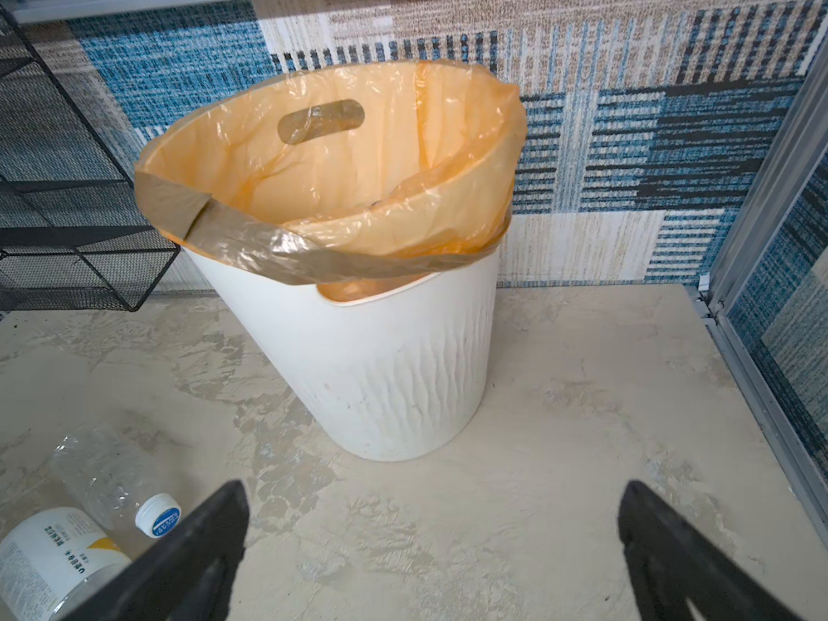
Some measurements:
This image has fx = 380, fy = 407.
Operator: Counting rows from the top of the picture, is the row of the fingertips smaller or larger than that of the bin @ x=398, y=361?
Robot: Larger.
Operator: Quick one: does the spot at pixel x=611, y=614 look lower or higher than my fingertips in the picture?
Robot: Lower.
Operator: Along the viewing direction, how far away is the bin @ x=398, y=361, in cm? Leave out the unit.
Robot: 27.7
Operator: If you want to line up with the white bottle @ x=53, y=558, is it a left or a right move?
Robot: left
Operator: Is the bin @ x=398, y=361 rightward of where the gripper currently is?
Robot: No.
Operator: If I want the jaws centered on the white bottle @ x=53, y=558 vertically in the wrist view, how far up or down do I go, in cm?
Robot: down by 23.2
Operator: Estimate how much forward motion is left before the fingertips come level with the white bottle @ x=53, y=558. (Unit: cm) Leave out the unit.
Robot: 12.3
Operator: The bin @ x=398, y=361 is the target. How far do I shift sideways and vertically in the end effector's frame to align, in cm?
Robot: left by 2.9, down by 7.4
